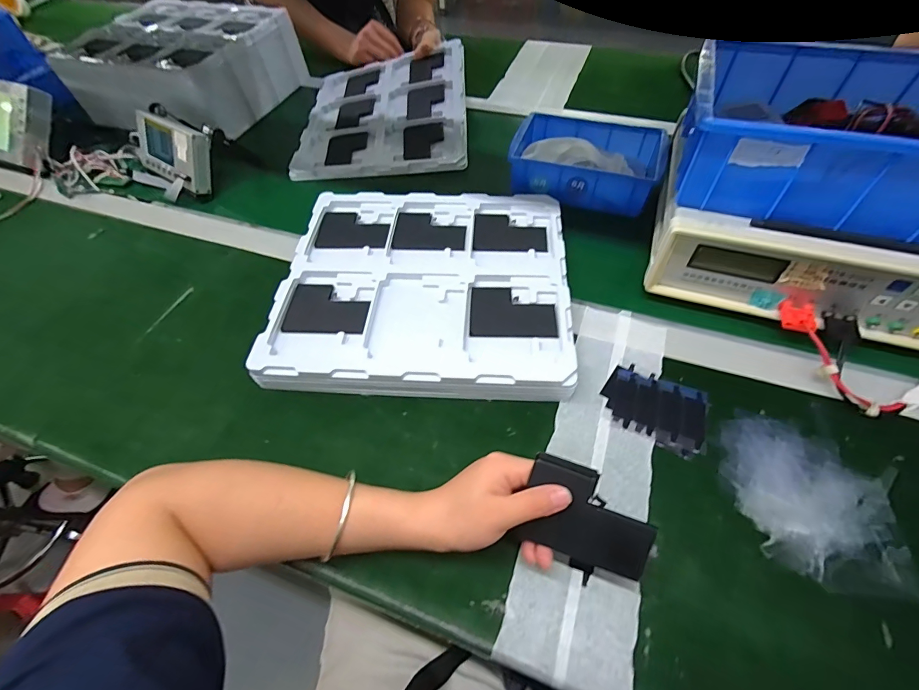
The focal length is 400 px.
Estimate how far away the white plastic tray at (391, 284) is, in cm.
46.9
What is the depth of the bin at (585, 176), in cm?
56.9
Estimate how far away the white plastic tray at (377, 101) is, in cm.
69.7
